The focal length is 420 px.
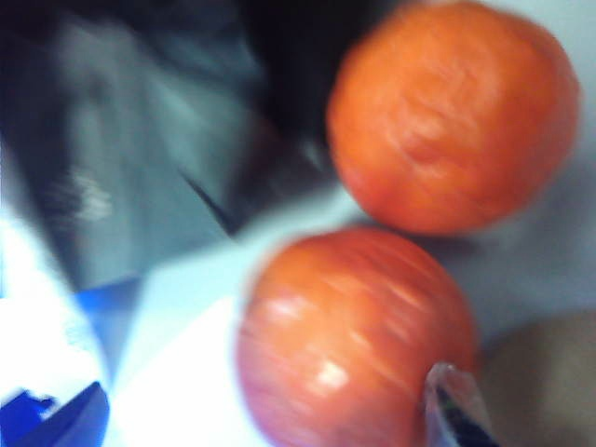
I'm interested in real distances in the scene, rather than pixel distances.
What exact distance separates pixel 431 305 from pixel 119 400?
21.2cm

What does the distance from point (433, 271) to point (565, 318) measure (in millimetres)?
53

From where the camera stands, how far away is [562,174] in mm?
154

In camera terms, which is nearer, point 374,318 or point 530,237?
point 374,318

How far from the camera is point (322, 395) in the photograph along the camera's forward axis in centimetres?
10.6

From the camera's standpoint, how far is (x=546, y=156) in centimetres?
11.9

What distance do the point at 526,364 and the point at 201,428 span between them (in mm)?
154

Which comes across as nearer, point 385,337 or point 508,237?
point 385,337

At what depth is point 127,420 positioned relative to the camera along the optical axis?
0.242 m

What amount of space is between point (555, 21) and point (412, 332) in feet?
0.473

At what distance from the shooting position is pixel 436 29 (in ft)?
0.390

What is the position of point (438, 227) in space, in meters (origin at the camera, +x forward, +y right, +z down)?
(0.136, 0.043, 0.002)

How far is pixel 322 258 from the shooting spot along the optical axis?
0.122 metres

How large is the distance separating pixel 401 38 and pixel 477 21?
2.0 centimetres

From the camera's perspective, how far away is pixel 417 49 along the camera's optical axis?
11.9 cm

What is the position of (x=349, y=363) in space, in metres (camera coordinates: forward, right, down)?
(0.104, 0.011, 0.035)

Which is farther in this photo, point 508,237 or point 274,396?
point 508,237

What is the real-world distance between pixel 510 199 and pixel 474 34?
4.8 cm

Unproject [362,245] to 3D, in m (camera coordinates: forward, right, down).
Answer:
(0.125, 0.017, 0.007)

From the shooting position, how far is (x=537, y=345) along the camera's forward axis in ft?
0.465

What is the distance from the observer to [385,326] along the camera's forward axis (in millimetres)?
107
